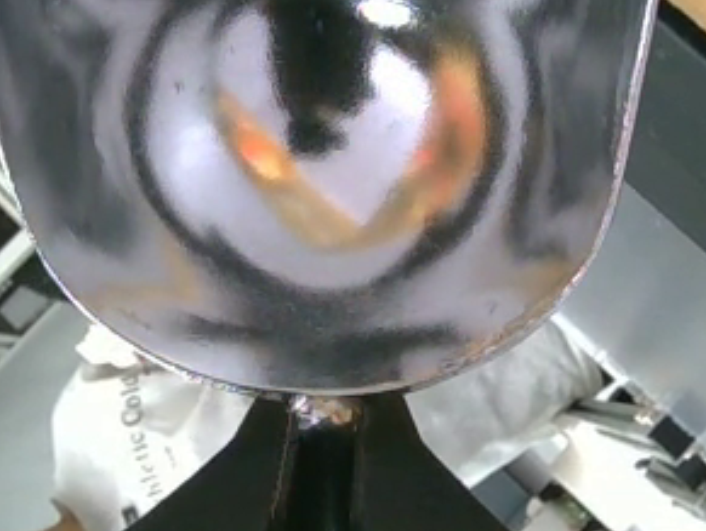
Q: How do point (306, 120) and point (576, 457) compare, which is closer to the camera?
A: Point (306, 120)
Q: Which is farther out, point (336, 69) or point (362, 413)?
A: Point (362, 413)
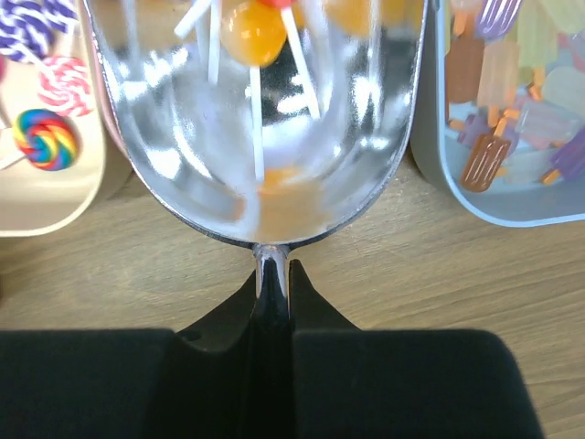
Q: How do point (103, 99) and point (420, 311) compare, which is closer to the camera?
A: Point (103, 99)
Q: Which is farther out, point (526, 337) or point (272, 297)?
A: Point (526, 337)
